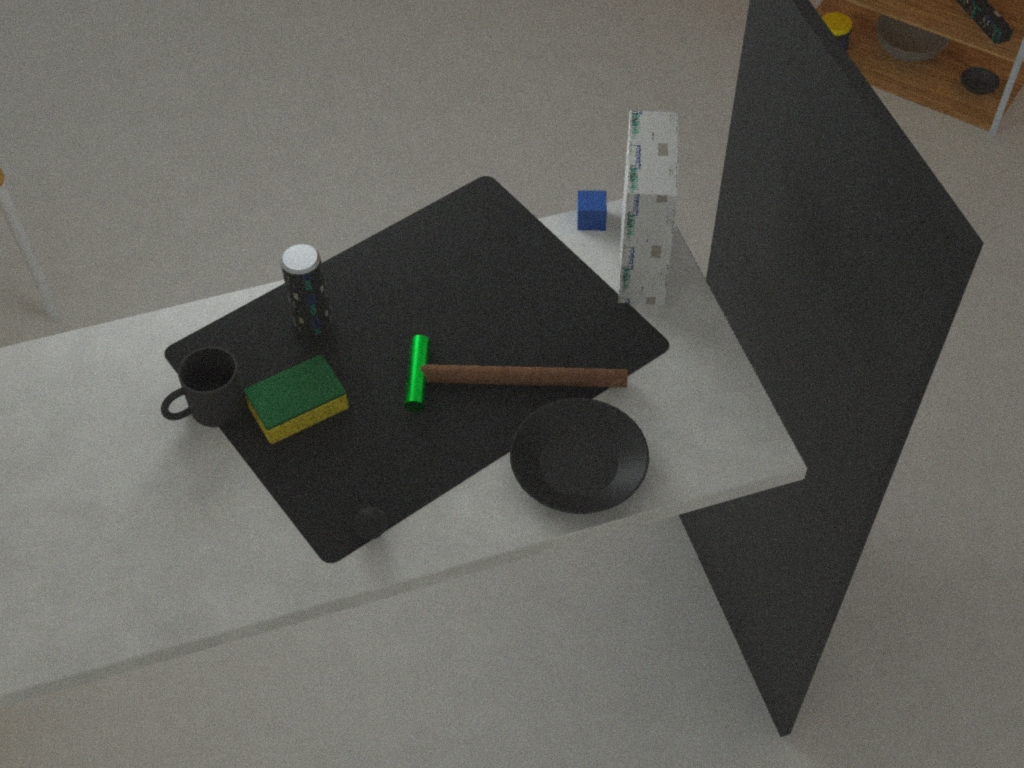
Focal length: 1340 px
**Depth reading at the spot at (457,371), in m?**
1.78

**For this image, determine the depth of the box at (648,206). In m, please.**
1.72

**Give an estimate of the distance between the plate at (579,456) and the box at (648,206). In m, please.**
0.33

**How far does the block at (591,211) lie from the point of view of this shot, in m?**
1.93

